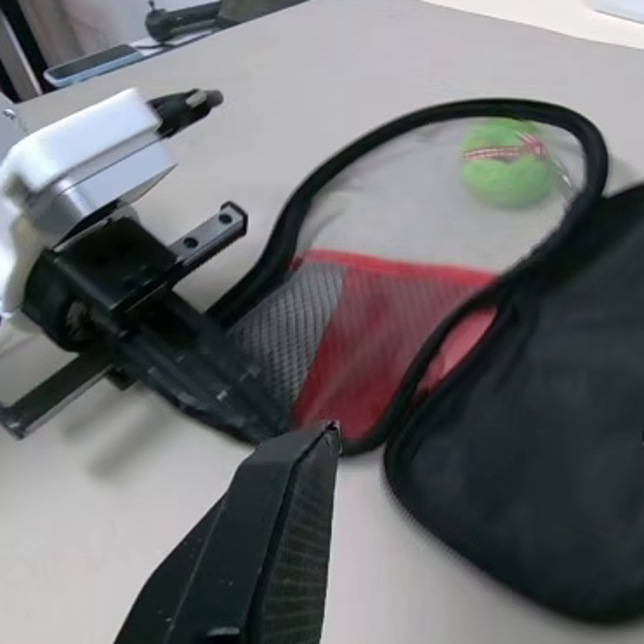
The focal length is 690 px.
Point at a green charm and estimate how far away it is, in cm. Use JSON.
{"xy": [507, 169], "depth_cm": 37.6}
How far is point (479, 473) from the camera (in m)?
0.251
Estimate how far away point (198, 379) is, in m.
0.268
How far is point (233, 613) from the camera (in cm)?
6.2
